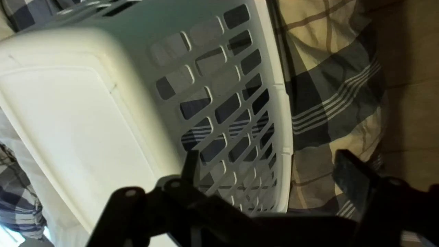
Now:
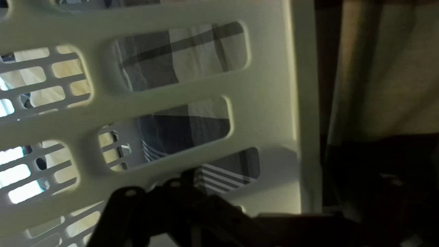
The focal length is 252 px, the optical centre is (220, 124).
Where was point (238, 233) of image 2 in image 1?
on the gripper
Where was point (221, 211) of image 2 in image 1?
on the gripper
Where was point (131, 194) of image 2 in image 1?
on the gripper
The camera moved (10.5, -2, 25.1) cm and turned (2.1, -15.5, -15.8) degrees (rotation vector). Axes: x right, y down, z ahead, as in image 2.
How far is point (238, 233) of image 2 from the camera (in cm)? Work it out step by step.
Same point in image 1: it moves with the camera, so can't triangulate
Depth by eye ≈ 7.8 cm
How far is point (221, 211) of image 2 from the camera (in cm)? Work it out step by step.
Same point in image 1: it moves with the camera, so can't triangulate
Depth by eye ≈ 8.9 cm
